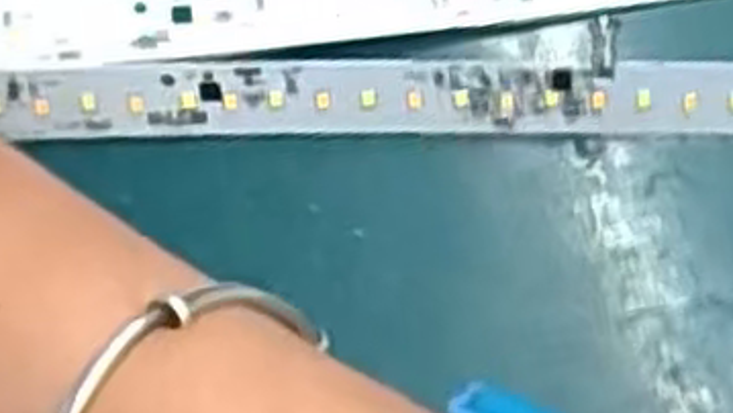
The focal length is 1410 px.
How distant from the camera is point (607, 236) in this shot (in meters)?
0.300

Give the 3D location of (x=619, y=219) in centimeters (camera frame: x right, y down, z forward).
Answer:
(5.5, 0.3, 30.1)

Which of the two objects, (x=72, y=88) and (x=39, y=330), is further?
(x=72, y=88)

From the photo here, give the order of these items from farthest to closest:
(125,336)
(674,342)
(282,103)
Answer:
(282,103) > (674,342) > (125,336)

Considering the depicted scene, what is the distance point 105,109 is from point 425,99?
7.0cm

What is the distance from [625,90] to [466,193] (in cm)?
4.1

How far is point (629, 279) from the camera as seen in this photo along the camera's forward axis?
293 mm

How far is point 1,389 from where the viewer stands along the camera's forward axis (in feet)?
0.733

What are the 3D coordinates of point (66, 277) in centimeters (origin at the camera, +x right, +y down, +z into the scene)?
(-4.8, 1.1, 23.3)

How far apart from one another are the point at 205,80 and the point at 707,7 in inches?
4.67

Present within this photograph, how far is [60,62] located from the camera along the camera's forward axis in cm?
31.4

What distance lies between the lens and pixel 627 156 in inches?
12.17

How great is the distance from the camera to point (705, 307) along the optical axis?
28.8 cm

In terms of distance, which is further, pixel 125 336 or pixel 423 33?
pixel 423 33

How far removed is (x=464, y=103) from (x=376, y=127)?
21 millimetres

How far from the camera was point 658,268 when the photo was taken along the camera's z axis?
0.295 metres

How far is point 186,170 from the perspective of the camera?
0.320 m

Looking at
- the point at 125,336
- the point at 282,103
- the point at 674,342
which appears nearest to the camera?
the point at 125,336

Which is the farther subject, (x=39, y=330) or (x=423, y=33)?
(x=423, y=33)

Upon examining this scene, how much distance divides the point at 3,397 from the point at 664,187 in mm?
150

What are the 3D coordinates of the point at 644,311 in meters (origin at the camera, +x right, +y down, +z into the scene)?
(0.058, 0.022, 0.289)

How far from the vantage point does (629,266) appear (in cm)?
29.5

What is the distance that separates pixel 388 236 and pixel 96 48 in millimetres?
77
